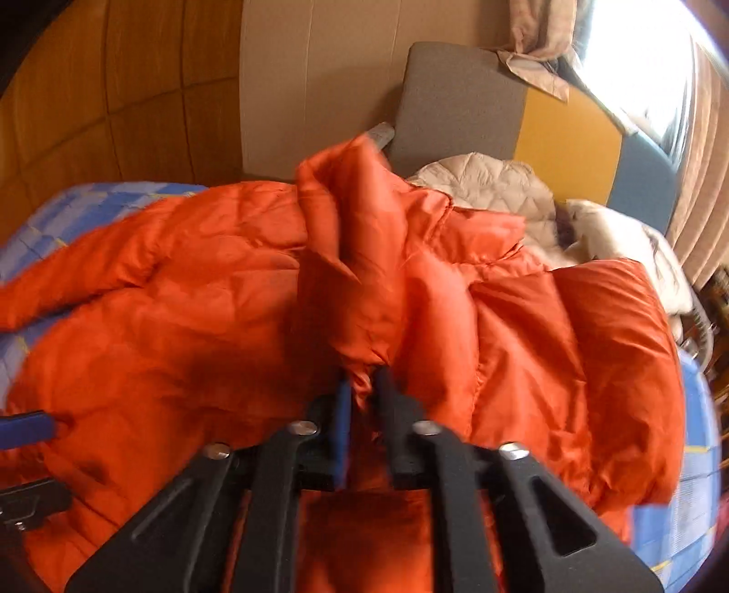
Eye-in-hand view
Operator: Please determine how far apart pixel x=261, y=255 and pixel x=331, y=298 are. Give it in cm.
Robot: about 13.8 cm
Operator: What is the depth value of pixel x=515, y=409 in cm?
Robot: about 13.0 cm
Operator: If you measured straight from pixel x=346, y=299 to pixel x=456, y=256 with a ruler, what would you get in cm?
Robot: about 17.7 cm
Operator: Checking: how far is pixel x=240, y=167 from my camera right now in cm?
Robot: about 134.9 cm
